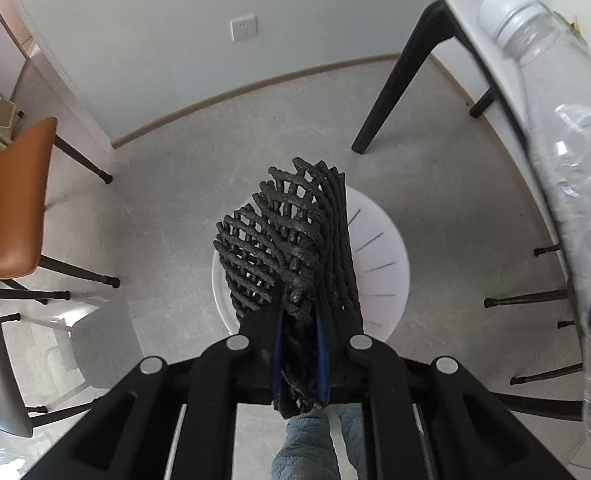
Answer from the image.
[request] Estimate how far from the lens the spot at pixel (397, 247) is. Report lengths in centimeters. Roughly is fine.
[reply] Approx. 35 cm
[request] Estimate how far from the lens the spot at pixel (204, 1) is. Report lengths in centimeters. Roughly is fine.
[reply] Approx. 56 cm
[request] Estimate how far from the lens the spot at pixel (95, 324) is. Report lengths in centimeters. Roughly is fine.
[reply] Approx. 79 cm
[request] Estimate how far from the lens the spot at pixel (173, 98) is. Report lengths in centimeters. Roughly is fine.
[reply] Approx. 90 cm
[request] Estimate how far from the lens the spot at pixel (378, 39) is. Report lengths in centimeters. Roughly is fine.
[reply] Approx. 98 cm
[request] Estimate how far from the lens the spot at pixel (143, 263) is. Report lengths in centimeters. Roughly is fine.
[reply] Approx. 86 cm
